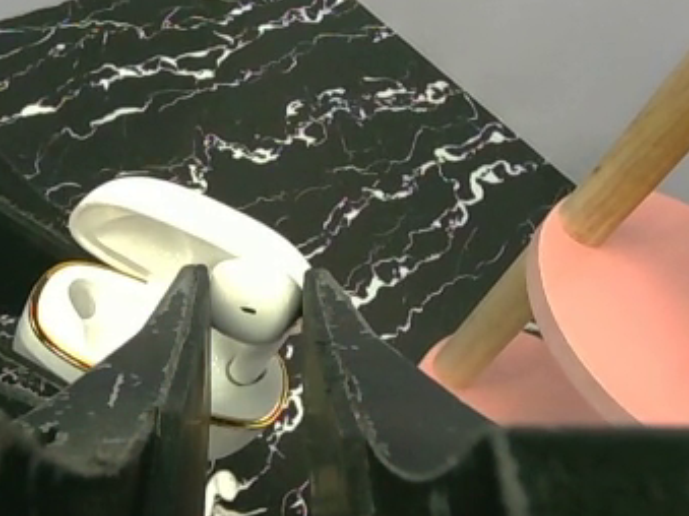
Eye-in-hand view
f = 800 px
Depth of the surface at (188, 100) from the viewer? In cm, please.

69.3

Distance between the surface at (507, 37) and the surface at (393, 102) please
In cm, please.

12.6

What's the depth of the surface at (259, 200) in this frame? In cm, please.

65.4

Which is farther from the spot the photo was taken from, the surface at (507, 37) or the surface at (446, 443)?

surface at (507, 37)

